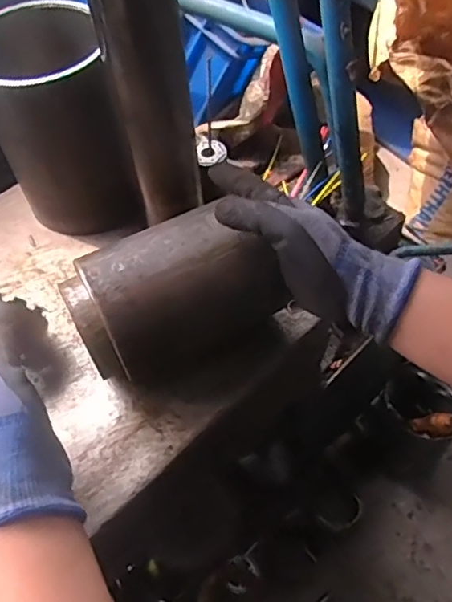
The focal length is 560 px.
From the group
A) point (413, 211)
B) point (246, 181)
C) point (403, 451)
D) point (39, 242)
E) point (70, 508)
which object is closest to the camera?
point (70, 508)

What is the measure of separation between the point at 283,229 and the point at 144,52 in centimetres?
17.0

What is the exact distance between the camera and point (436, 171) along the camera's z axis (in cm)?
110.9

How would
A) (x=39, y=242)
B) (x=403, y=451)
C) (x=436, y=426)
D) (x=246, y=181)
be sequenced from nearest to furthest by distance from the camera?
(x=246, y=181) < (x=39, y=242) < (x=436, y=426) < (x=403, y=451)

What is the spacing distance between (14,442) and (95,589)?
0.334 feet

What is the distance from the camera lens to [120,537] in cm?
77.8

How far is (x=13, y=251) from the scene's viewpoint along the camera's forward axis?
23.79 inches

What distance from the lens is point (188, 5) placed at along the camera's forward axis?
658 millimetres

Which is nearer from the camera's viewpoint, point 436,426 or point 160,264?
point 160,264

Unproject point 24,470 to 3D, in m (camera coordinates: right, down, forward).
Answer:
(-0.124, 0.105, 0.351)

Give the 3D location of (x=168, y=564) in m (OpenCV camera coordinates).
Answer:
(-0.079, 0.364, 0.776)

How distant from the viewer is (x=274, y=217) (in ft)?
1.347

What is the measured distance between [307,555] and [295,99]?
0.599 m

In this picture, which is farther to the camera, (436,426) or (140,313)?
(436,426)

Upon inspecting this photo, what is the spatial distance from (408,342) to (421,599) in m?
0.544

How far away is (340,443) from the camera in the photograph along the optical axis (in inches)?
33.94

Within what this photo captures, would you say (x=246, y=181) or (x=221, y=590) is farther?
(x=221, y=590)

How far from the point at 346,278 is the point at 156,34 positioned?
23.1 cm

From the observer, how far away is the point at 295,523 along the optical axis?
0.805 meters

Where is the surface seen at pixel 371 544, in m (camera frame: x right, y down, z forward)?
(0.212, 0.355, 0.810)

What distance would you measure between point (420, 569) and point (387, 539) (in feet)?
0.191

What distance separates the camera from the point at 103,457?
468mm

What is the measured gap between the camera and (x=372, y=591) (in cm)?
78.3
